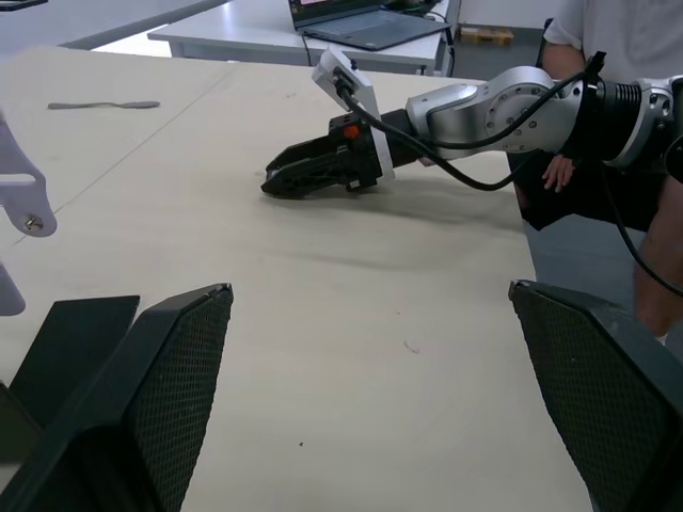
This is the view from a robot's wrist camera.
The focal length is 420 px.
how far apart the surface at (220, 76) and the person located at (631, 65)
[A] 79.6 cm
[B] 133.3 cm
A
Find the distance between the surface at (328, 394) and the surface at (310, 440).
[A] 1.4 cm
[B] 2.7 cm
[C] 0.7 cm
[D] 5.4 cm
B
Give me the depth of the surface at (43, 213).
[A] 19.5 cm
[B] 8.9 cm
A
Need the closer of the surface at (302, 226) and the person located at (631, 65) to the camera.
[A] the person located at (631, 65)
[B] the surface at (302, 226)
B
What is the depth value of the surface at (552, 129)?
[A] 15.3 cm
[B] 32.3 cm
B
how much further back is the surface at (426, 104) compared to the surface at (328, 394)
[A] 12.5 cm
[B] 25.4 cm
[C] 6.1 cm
A
